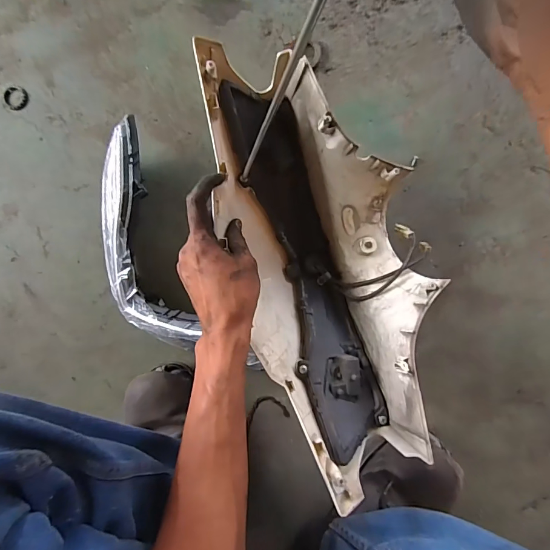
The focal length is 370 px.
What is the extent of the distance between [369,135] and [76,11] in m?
0.49

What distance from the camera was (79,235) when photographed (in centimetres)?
57.7

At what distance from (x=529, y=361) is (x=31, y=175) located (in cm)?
78.7

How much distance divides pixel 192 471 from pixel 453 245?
0.45 metres

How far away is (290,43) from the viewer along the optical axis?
1.813 ft

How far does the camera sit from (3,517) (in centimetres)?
19.6

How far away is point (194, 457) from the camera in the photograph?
0.32 m

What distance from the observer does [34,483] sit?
223mm

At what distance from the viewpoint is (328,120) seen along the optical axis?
1.241 feet

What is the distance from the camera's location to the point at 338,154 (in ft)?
1.35

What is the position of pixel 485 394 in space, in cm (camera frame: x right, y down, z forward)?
(30.8, 17.4, 54.4)

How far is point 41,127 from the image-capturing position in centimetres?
57.4

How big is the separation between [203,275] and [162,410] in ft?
0.76

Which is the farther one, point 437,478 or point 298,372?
point 437,478

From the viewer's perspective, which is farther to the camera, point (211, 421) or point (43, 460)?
point (211, 421)

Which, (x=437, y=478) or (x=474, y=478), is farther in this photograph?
(x=474, y=478)

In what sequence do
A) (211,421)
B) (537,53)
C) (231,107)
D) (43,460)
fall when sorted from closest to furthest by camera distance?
1. (537,53)
2. (43,460)
3. (211,421)
4. (231,107)

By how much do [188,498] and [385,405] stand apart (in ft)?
0.74

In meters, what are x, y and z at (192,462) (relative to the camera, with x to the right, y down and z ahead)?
(-0.071, 0.162, 0.321)

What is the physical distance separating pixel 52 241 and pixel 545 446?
31.16 inches

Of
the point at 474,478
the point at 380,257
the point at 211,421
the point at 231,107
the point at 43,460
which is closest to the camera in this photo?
the point at 43,460

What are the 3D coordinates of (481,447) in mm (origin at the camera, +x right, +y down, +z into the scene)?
(300, 251, 541)

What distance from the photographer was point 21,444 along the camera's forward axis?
0.24 meters
